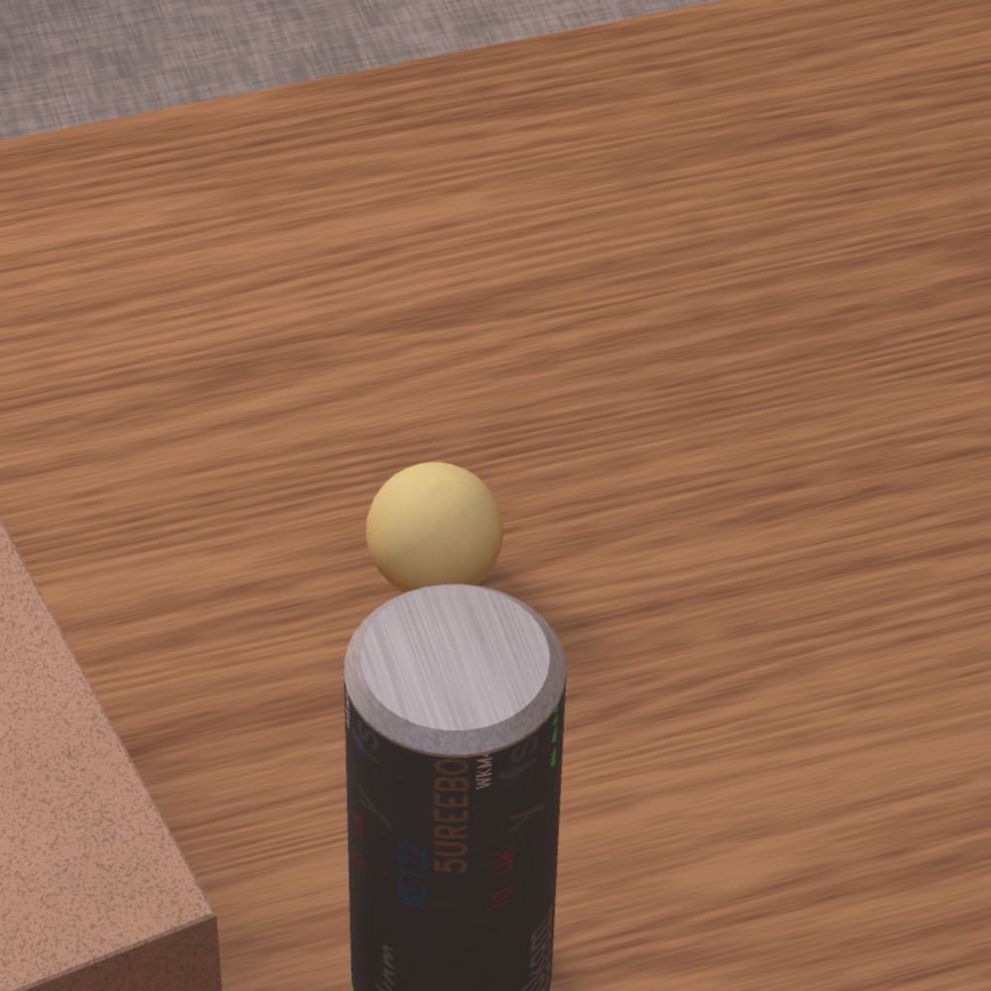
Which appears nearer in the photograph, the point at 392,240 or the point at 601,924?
the point at 601,924

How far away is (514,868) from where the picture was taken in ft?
2.79

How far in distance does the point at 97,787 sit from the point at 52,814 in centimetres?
1.4

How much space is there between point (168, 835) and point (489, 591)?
10.6cm

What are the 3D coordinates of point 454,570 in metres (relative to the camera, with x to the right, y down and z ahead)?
(-0.012, 0.021, 0.992)

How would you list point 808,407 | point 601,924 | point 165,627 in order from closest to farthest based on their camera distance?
point 601,924 < point 165,627 < point 808,407

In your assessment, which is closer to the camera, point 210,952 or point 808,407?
point 210,952

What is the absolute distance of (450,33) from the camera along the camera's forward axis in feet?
8.06

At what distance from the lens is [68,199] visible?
1131 millimetres

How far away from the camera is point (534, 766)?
0.83 meters

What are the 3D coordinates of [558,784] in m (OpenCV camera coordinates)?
(0.015, 0.071, 0.851)

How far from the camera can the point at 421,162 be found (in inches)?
45.11

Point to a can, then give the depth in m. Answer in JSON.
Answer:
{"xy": [453, 792], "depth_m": 0.822}

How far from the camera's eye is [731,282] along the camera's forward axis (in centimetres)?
110.9

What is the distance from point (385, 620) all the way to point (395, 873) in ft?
0.21

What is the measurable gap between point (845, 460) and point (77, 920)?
314 millimetres

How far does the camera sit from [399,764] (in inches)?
32.25

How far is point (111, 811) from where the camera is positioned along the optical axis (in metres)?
0.88
